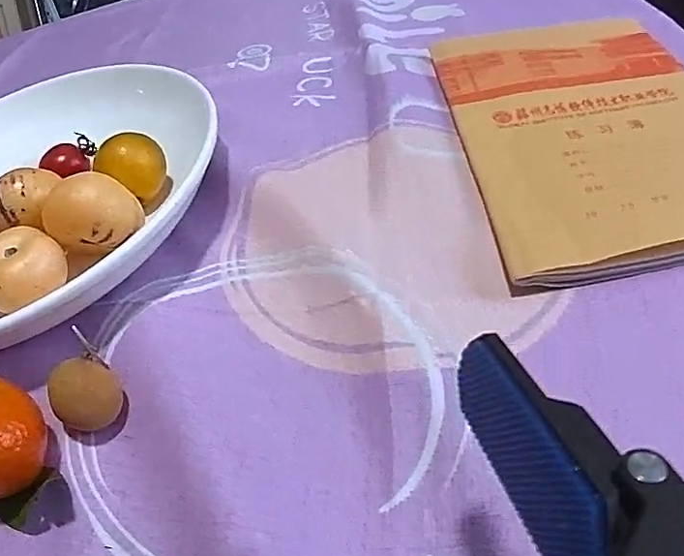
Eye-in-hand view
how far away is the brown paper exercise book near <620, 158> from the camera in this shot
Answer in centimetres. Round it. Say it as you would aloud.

twenty-six centimetres

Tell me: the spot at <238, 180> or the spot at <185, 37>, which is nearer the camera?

the spot at <238, 180>

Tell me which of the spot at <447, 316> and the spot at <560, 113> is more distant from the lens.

the spot at <560, 113>

